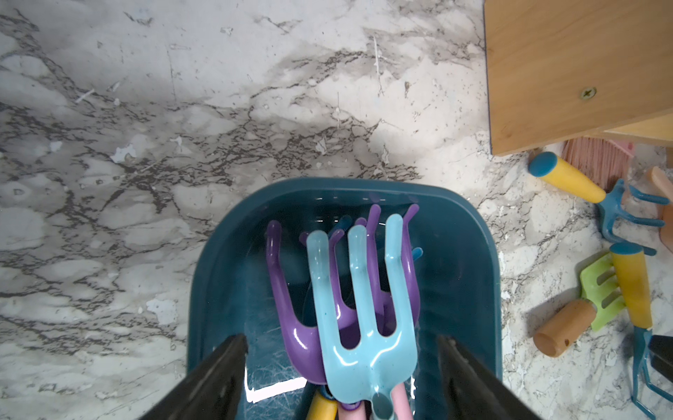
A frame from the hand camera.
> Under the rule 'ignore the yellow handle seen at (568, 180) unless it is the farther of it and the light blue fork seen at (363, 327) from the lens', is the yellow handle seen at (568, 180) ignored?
no
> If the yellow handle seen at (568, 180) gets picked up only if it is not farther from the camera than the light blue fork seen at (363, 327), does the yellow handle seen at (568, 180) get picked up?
no
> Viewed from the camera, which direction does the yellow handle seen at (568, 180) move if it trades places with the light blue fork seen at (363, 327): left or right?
left
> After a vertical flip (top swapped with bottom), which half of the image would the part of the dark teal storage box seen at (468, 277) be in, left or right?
right
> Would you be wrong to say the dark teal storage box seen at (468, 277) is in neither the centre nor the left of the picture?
no
